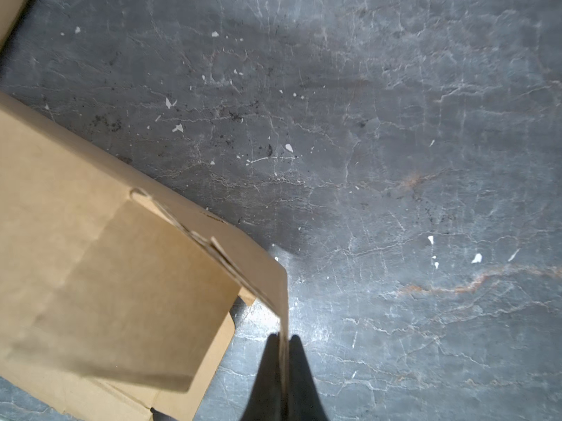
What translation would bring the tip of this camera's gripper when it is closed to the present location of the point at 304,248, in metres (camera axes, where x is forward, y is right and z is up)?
(0.142, 0.022, 0.015)

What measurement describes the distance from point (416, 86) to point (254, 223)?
196mm

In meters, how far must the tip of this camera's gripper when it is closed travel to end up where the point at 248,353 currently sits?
0.18

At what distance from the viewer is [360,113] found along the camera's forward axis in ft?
0.73

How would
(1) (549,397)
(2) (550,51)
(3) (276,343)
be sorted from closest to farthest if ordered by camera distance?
1. (3) (276,343)
2. (2) (550,51)
3. (1) (549,397)

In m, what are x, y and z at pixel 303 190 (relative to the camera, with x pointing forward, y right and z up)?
(0.232, 0.022, 0.018)

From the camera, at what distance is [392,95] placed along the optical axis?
8.63 inches

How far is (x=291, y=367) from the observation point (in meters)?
0.07

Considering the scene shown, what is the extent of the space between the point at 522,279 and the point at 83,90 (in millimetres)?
466

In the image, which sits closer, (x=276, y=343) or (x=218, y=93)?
(x=276, y=343)

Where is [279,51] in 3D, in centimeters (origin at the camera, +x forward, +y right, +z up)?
(22.4, -0.1, 14.1)

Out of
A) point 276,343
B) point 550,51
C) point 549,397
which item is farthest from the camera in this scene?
point 549,397

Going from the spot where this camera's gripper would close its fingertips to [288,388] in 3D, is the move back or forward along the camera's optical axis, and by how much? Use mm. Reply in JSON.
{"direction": "back", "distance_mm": 28}

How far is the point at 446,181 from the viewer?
0.22 m

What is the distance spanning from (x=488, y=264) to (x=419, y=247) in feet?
0.22

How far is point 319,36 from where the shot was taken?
0.22m

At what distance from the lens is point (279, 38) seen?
0.731ft

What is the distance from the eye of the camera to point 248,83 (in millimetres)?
228

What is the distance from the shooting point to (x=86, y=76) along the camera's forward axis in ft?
0.79

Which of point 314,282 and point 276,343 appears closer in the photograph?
point 276,343

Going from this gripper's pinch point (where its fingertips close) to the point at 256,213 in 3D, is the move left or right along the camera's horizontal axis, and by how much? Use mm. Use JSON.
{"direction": "left", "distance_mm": 26}

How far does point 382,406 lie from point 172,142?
13.08 inches

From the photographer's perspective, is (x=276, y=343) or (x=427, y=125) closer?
(x=276, y=343)

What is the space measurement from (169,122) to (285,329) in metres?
0.22

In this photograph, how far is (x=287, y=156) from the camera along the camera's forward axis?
0.757ft

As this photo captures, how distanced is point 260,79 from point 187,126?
0.08 meters

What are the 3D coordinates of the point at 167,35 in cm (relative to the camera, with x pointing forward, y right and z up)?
(23.1, -11.0, 15.8)
